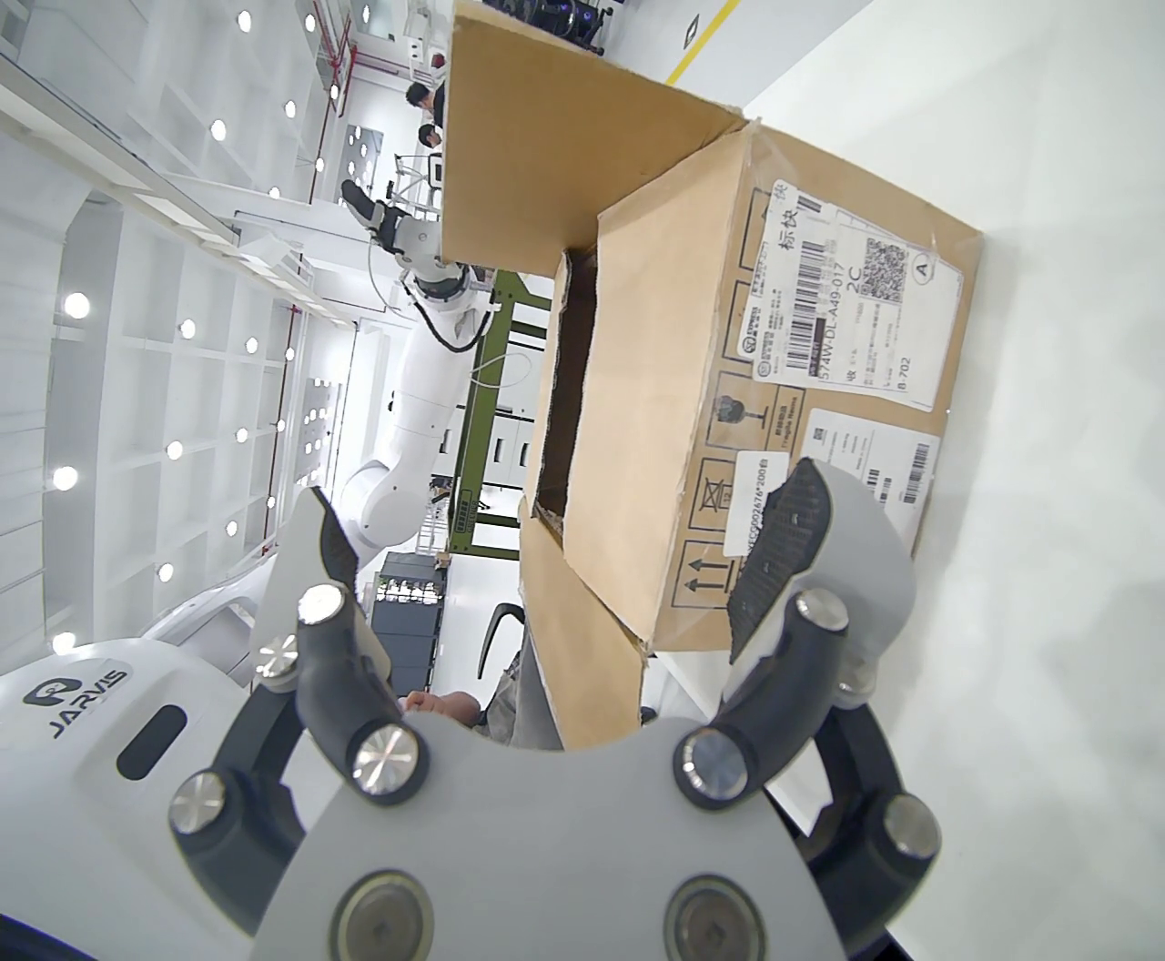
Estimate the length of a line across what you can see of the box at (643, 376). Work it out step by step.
Physical size ≈ 25.4 cm
Endpoints: (566, 563), (748, 123)
Size in the image = √((748 − 566)² + (563 − 123)²) = 476 px
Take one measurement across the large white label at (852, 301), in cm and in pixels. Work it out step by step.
Physical size ≈ 7.9 cm
Endpoints: (832, 389), (871, 224)
Size in the image = √((871 − 832)² + (389 − 224)²) = 170 px
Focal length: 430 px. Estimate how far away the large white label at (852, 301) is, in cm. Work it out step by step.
Distance from the camera = focal length × physical size / size in the image = 430 × 7.9 / 170 = 20.0 cm
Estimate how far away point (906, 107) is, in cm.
26.1
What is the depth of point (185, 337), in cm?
488.1
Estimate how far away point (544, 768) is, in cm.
5.6
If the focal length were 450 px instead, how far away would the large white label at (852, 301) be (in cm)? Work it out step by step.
Distance from the camera = focal length × physical size / size in the image = 450 × 7.9 / 170 = 20.9 cm
